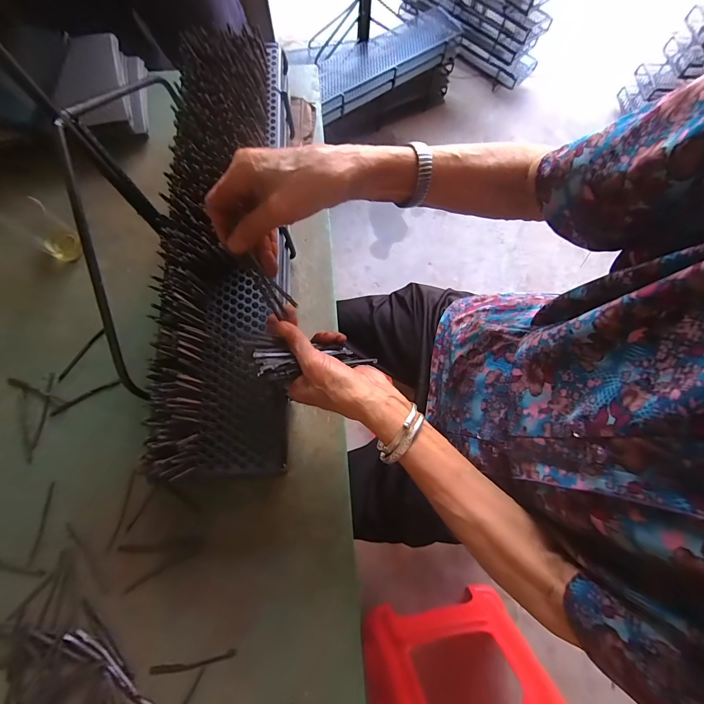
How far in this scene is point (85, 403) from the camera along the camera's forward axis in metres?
0.44

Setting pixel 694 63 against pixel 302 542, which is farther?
pixel 694 63

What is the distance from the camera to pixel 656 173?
0.689 feet

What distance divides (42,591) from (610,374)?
24.75 inches

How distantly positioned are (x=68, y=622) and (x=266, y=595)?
0.22m

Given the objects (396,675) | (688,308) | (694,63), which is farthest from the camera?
(694,63)

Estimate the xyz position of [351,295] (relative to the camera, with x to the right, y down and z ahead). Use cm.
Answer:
(-0.2, -19.5, 112.4)

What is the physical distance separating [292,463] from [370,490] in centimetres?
12.0

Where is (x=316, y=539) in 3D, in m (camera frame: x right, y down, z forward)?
(-0.046, 0.243, 0.422)

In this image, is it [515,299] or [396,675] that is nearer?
[515,299]

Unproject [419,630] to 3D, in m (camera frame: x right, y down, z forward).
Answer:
(0.160, 0.662, 0.774)

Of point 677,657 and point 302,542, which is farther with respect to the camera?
point 302,542

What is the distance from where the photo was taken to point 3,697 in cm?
35.8

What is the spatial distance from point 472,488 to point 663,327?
0.19m

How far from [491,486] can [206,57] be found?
0.65 meters

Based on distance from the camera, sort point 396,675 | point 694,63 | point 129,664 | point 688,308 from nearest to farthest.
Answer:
point 688,308
point 129,664
point 396,675
point 694,63

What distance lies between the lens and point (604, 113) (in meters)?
1.49

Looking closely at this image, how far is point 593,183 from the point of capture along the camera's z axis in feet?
0.85

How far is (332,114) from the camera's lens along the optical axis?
3.703 ft

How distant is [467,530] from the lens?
0.29 meters

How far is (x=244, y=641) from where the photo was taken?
38.8 centimetres

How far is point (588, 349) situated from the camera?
0.824 ft

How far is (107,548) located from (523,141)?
6.480 feet
